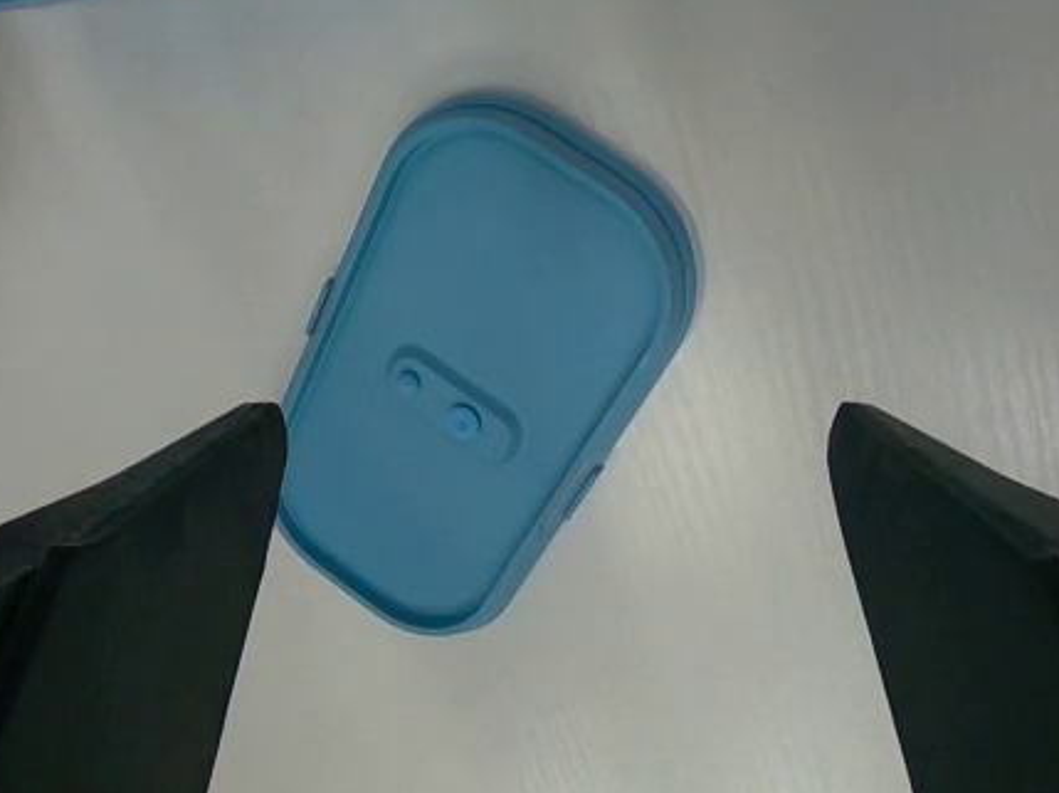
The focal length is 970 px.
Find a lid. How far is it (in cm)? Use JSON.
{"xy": [502, 312], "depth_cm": 28.3}
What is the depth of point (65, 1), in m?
0.293
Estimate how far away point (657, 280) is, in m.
0.261
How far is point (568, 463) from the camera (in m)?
0.290
